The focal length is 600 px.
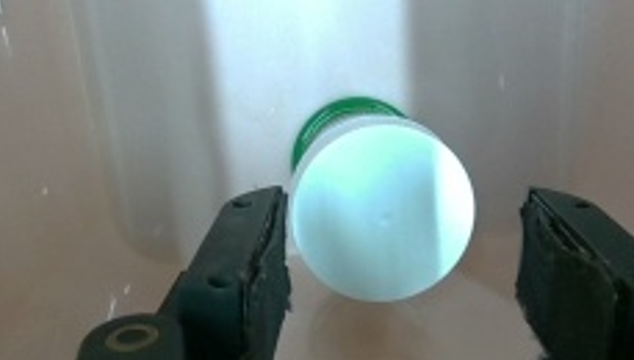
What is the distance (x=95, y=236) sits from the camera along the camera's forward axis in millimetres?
182

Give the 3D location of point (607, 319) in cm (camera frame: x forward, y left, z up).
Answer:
(6.9, -3.4, -1.7)

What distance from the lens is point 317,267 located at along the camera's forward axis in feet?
0.417

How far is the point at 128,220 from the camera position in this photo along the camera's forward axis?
181mm

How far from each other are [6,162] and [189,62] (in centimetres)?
6.0

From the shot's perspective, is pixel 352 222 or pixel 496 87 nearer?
pixel 352 222

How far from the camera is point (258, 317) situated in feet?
0.254

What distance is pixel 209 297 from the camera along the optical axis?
2.80 inches

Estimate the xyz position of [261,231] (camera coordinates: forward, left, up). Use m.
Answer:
(0.086, 0.008, -0.007)

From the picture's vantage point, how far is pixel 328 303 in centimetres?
19.7

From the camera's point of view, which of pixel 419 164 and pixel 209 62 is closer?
pixel 419 164

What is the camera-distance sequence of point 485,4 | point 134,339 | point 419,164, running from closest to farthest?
point 134,339 < point 419,164 < point 485,4

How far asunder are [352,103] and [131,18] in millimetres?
65

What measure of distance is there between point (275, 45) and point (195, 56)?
0.023 m

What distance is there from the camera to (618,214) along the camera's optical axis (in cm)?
19.1

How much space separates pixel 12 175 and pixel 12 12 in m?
0.046

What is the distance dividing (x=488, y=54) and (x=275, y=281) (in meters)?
0.115

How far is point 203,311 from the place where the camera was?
0.071 metres

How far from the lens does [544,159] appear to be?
0.182 m

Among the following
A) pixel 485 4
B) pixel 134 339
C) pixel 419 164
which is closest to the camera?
pixel 134 339

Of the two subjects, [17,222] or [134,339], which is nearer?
[134,339]

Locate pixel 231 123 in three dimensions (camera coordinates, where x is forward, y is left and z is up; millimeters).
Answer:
(176, 24, 16)
